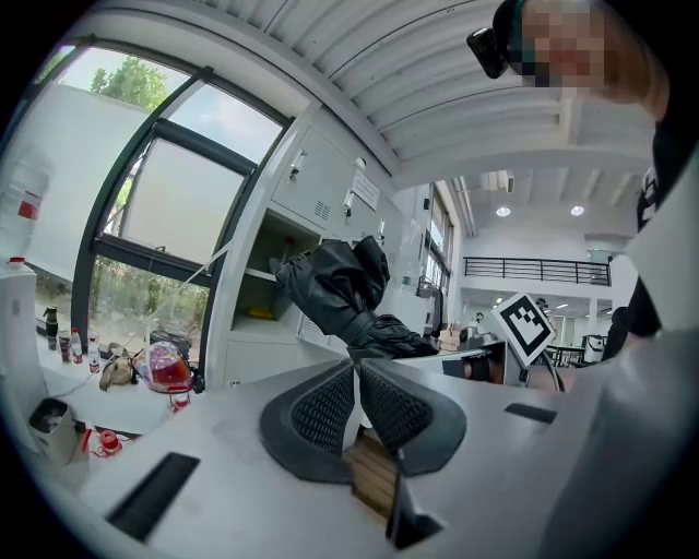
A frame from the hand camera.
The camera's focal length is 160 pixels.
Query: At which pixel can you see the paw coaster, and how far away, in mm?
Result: no paw coaster in this image
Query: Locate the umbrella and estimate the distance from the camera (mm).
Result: column 341, row 289, 166 millimetres
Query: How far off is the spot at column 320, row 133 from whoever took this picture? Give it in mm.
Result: ~595 millimetres
